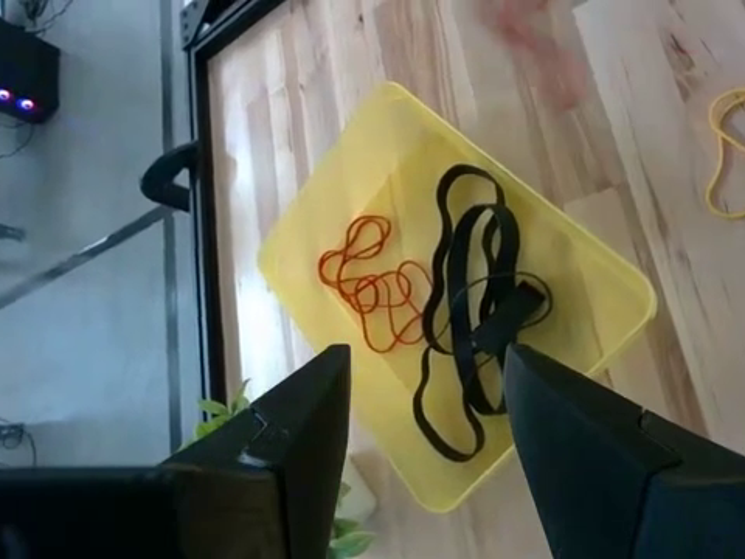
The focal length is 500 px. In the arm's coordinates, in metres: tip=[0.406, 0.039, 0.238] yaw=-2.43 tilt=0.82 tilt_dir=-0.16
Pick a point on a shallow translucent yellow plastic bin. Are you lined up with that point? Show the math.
Shallow translucent yellow plastic bin: pixel (396, 149)
Where the gripper would land if it went straight down: (641, 394)
Offset right in the picture ≈ -0.160 m
Offset up in the picture ≈ 0.203 m
Picture right, in the arm's axes = (cos(yaw), sin(yaw)) = (cos(-2.43), sin(-2.43)) = (-0.757, -0.653)
Picture up, in the arm's axes = (-sin(yaw), cos(yaw)) = (0.653, -0.757)
Move = offset right * picture right + offset up * picture up = -0.160 * (-0.757, -0.653) + 0.203 * (0.653, -0.757) = (0.254, -0.049) m
Goal = tip + move = (0.406, 0.039) + (0.254, -0.049) = (0.660, -0.010) m
Distance to move = sqrt(0.254^2 + (-0.049)^2) = 0.259 m
Lined up (within 0.02 m)? 0.259 >= 0.02, so no
